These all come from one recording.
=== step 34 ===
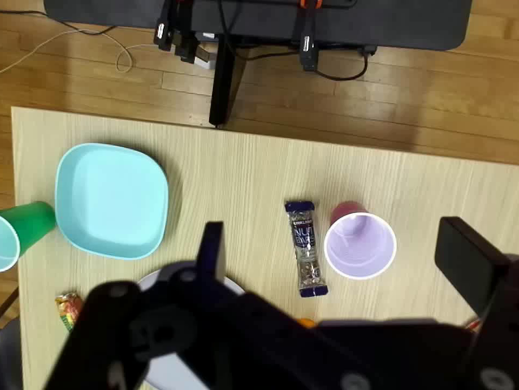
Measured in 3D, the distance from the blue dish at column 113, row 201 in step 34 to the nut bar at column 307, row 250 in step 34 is 330mm.
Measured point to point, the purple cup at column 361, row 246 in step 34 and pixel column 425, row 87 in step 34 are 943mm apart.
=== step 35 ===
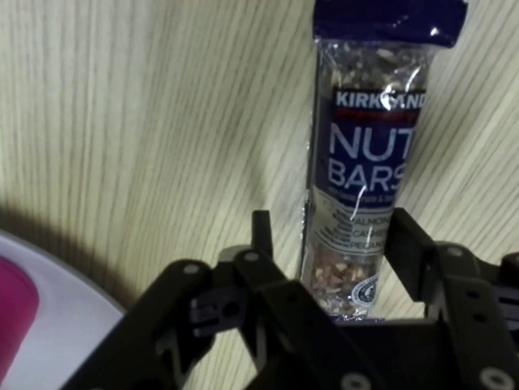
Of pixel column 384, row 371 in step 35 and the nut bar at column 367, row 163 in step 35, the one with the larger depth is the nut bar at column 367, row 163 in step 35.
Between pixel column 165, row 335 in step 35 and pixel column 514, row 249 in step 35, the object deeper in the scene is pixel column 514, row 249 in step 35.
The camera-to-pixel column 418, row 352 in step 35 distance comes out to 89mm.
